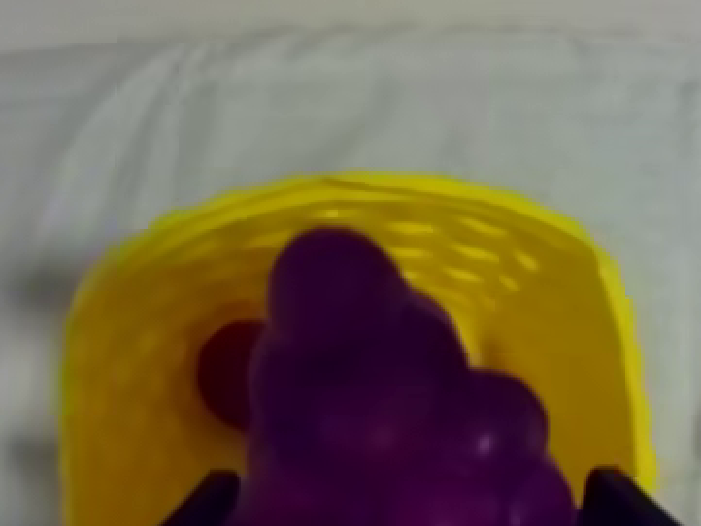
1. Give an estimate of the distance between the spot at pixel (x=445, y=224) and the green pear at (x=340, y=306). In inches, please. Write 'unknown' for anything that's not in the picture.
unknown
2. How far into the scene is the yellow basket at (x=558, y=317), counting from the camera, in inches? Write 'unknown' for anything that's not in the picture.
Estimated at 11.0 inches.
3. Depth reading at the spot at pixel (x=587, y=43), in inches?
Roughly 15.5 inches.
